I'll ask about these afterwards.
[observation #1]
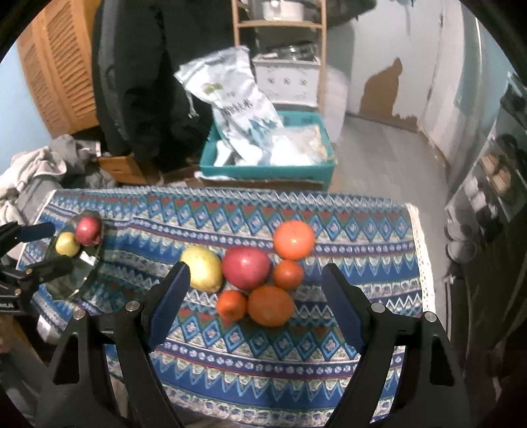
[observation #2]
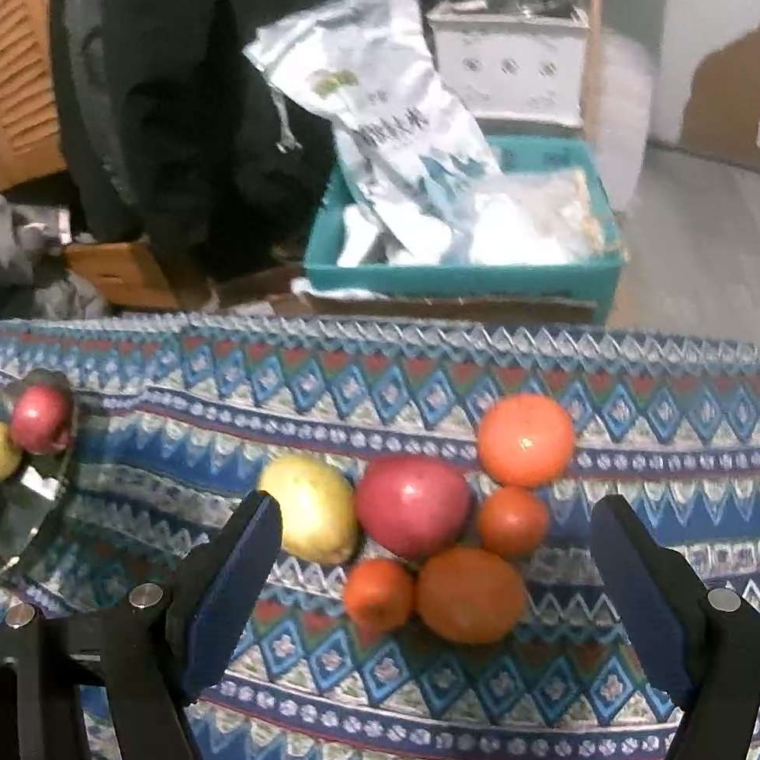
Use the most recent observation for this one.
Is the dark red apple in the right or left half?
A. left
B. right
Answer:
A
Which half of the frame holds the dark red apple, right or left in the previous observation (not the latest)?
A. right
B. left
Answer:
B
